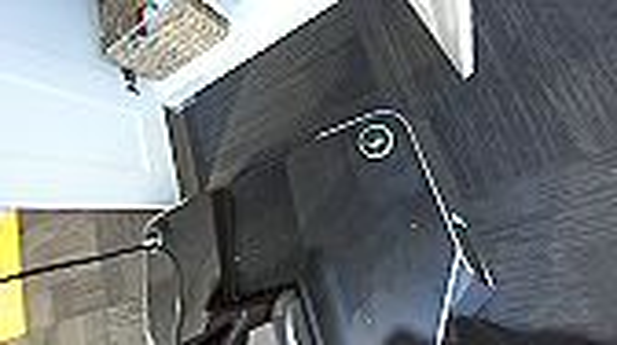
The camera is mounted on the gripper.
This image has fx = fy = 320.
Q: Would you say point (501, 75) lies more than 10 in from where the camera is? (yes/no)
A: yes
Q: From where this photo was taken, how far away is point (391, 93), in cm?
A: 78.8
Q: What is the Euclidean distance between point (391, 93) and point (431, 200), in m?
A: 0.406
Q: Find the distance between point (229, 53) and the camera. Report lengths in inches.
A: 38.2
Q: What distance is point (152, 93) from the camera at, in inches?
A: 40.6
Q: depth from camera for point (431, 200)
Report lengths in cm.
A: 46.1
